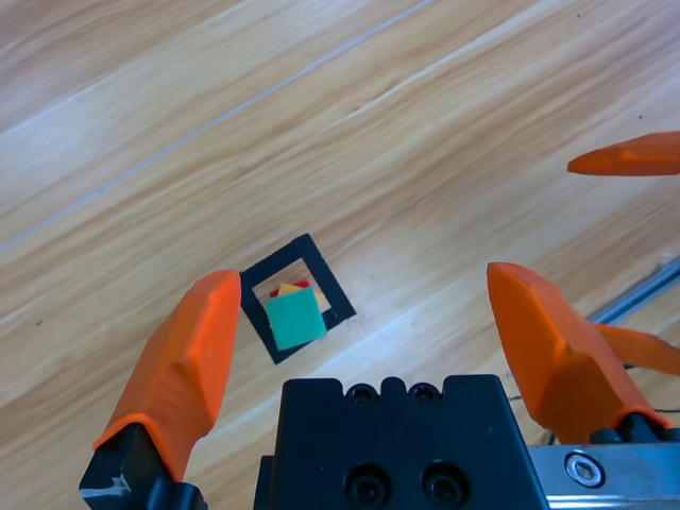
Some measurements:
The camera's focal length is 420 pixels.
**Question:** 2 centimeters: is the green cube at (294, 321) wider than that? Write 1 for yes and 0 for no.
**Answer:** 1

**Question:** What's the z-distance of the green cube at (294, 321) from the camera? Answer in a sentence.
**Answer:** I'd estimate 32.8 centimeters.

